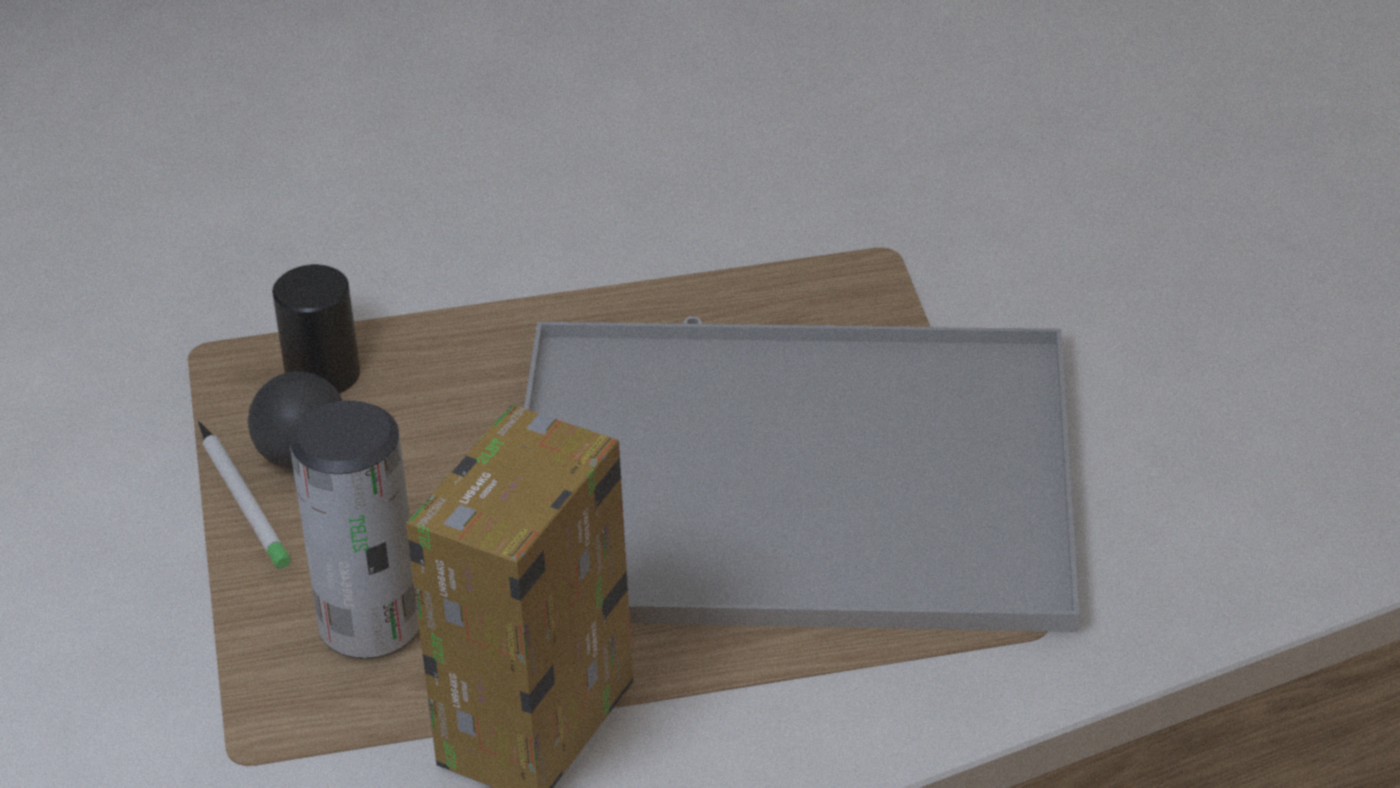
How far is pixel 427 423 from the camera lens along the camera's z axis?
64.17 inches

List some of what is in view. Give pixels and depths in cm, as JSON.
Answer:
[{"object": "can", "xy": [356, 527], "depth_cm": 142.8}, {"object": "cylinder", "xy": [317, 324], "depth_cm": 161.4}]

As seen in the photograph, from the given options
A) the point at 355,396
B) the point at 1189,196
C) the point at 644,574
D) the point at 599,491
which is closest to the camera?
the point at 599,491

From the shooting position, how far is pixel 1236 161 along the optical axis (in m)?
1.800

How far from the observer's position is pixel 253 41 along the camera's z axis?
1.931 metres

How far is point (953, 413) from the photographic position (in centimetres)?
162.0

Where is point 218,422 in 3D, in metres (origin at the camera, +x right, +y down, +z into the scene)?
(-0.268, 0.016, 1.635)

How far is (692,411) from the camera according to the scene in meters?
1.627

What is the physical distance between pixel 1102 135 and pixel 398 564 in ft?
1.954

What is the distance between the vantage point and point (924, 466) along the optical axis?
5.207 feet

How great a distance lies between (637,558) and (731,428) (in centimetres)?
11.4

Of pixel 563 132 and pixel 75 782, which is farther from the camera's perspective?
pixel 563 132

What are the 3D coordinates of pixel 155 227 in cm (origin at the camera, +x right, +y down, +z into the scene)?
(-33.0, -10.1, 177.8)

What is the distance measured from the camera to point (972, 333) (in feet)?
5.451

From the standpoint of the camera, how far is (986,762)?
1.431 meters

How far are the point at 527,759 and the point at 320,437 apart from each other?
185mm

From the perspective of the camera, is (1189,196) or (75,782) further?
(1189,196)

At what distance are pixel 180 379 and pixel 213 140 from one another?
23.4 cm
